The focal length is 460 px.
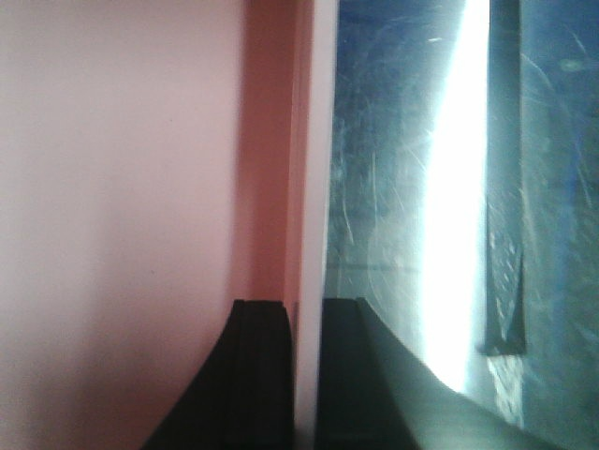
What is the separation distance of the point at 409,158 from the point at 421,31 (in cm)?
6.3

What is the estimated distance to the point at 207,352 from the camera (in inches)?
6.65

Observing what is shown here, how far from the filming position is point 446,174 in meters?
0.219

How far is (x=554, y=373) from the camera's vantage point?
0.206 metres

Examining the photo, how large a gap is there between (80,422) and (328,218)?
0.127 metres

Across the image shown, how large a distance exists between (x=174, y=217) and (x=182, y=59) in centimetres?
6.1

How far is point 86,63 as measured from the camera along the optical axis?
0.173m

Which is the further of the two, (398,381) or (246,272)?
(246,272)

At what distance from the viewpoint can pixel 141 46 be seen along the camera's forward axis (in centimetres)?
17.6

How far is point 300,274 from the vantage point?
9.7 centimetres

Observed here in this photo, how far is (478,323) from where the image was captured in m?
0.210

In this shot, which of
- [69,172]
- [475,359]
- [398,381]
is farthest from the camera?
[475,359]

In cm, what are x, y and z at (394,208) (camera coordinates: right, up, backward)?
(4.5, 0.0, -21.9)

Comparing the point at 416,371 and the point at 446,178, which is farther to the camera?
the point at 446,178

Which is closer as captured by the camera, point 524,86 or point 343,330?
point 343,330

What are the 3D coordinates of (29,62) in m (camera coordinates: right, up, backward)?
(-0.098, 0.053, -0.169)

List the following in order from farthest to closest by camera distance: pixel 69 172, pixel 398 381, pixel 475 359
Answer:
pixel 475 359, pixel 69 172, pixel 398 381

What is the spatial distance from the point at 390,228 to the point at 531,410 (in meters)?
0.099

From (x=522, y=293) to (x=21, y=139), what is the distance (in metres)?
0.214

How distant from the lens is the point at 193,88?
179mm

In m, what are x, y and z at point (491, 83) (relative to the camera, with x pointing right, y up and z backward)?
(0.092, 0.060, -0.223)

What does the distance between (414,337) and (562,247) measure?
0.079 metres

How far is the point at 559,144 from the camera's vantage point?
219 mm
